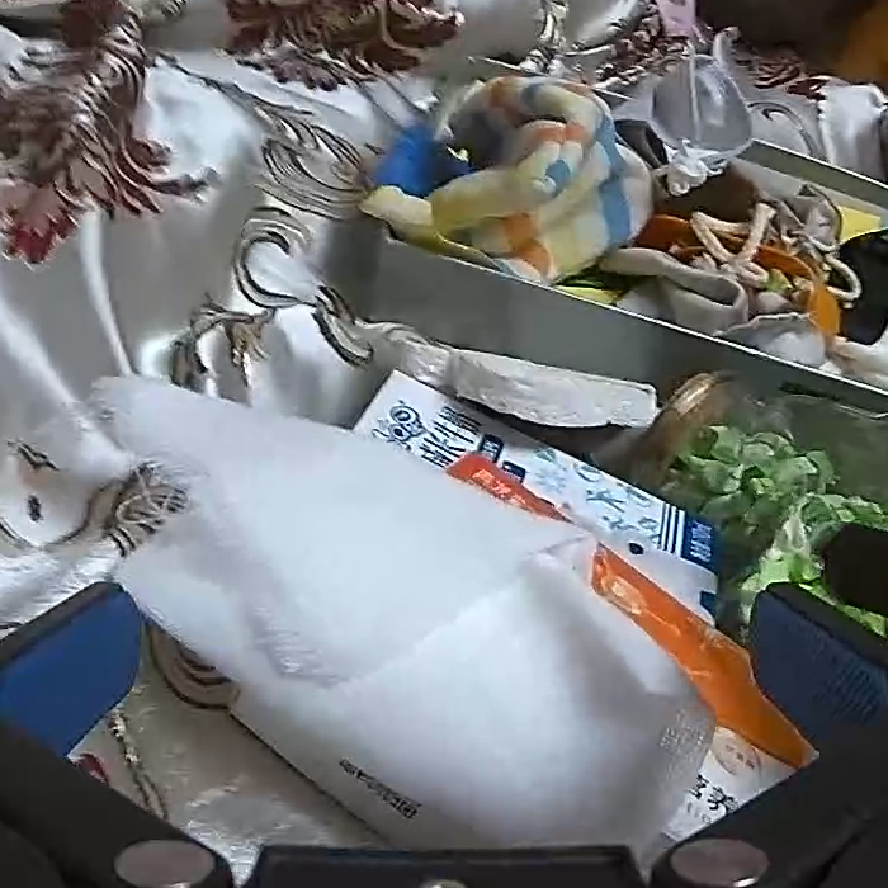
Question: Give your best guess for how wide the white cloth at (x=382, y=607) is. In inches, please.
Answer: 2.5 inches.

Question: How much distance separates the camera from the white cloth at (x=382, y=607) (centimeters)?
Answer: 15.3 centimeters.

